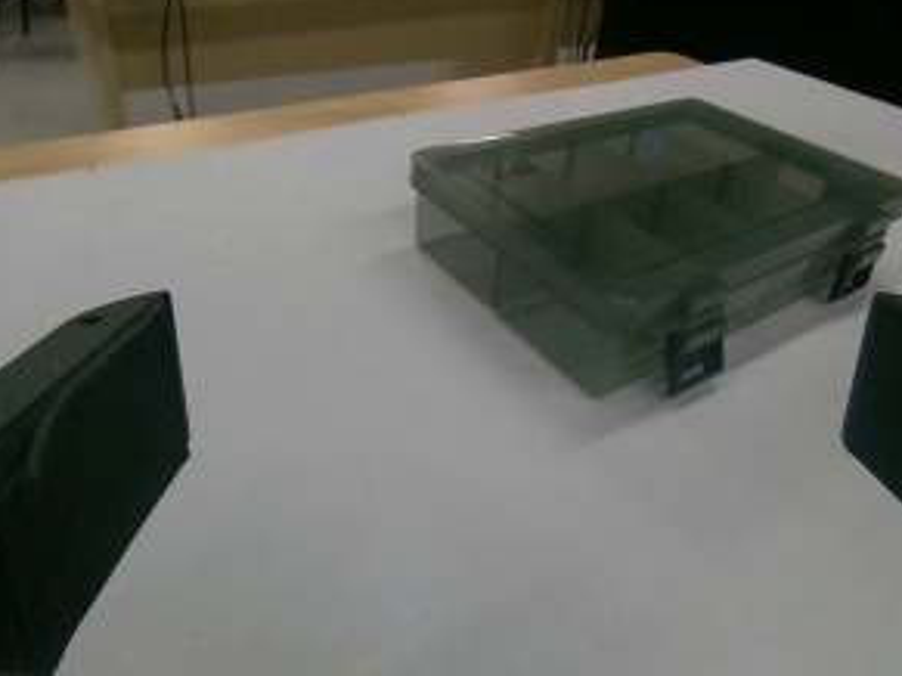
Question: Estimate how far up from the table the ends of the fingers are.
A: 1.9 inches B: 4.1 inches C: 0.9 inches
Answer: B: 4.1 inches

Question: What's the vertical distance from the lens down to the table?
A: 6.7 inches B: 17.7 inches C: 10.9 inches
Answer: A: 6.7 inches

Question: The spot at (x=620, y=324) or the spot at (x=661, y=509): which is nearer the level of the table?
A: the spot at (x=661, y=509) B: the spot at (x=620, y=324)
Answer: A: the spot at (x=661, y=509)

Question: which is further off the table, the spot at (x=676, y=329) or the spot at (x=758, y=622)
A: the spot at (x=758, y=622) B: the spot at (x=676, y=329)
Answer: B: the spot at (x=676, y=329)

